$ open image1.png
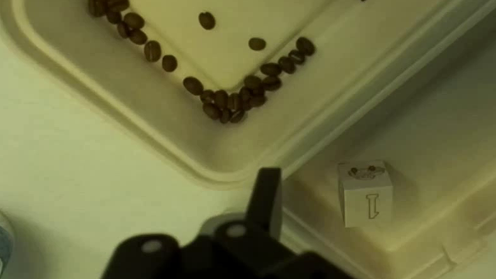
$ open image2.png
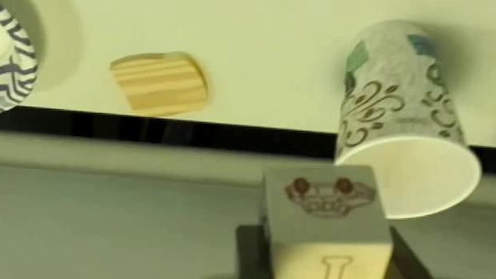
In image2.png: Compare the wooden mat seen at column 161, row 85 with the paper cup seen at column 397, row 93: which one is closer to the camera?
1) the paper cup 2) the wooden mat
1

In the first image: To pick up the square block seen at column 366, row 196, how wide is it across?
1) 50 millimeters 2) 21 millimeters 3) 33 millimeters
3

